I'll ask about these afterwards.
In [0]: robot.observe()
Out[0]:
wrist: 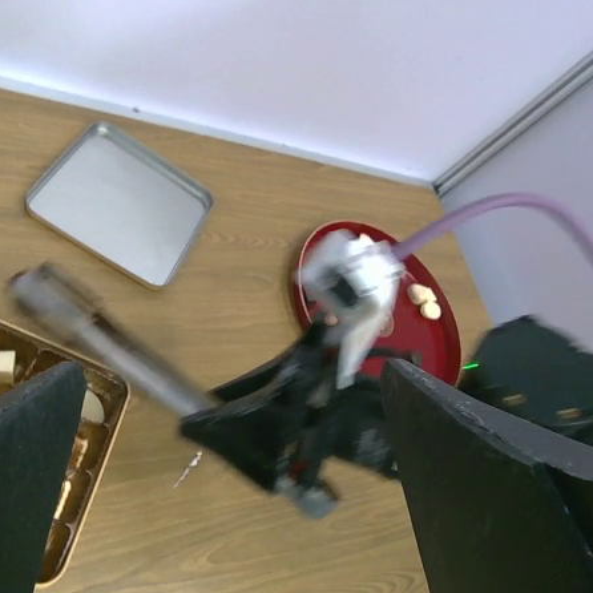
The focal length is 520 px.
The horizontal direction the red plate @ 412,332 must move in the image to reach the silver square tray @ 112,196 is left.
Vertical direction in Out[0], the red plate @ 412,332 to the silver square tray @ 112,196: up.
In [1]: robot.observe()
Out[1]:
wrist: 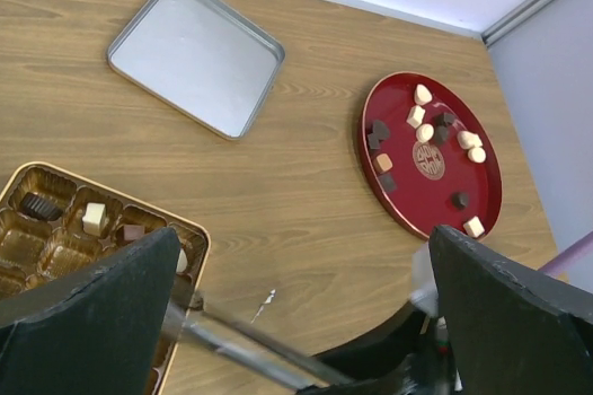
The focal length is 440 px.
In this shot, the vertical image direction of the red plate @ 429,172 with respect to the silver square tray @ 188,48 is down.
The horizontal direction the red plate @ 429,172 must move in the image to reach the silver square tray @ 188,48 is left.
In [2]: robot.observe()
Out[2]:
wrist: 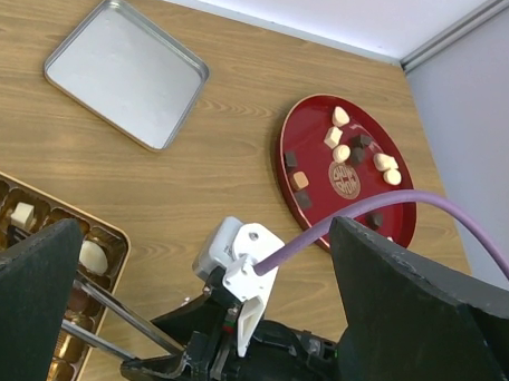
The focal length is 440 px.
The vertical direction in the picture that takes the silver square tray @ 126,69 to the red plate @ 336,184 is down.
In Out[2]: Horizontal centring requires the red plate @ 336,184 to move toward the left.
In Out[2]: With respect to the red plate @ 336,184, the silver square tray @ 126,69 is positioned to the left in the frame.
